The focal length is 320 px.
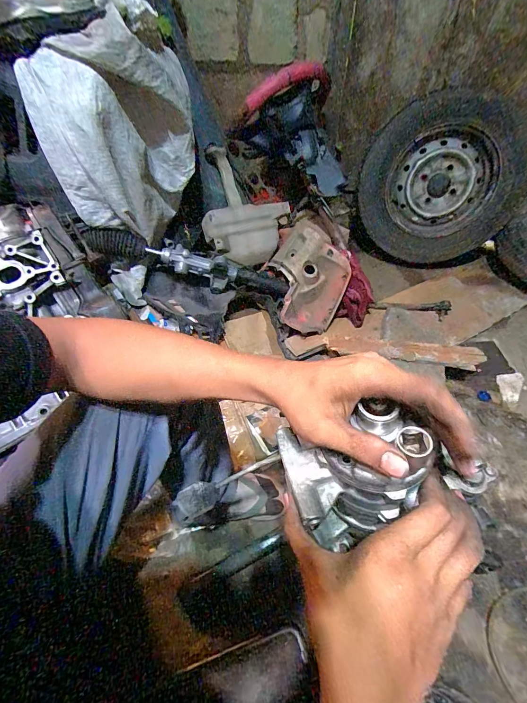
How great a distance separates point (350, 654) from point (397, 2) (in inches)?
55.50

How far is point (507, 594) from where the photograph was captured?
2.103 ft

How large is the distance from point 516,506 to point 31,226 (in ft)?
4.017

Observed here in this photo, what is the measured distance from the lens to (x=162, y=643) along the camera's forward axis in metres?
0.596

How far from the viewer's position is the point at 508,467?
78.7cm

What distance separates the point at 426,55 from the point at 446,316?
0.818m

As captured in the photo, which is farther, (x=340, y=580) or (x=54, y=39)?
(x=54, y=39)

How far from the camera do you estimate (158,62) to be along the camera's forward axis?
0.622m

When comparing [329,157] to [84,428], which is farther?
[329,157]

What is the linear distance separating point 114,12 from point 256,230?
22.80 inches

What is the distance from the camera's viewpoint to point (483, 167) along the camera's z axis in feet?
3.643

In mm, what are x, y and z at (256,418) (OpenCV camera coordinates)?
(-23, 179, 851)

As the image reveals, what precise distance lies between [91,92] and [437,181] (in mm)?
1091

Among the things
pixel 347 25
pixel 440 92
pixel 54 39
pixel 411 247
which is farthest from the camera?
pixel 411 247

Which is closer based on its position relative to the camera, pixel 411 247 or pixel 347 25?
pixel 347 25

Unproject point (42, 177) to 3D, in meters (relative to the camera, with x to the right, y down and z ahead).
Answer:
(-0.536, -0.421, 0.739)

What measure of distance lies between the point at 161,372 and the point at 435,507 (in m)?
0.249

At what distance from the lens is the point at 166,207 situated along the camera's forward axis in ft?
3.001

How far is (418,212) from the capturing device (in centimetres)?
120.2

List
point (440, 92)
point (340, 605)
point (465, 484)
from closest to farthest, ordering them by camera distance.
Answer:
point (340, 605) → point (465, 484) → point (440, 92)

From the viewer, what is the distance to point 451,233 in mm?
1207

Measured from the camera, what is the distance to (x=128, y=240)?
2.901 feet

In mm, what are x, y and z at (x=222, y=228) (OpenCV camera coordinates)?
(-134, -391, 989)
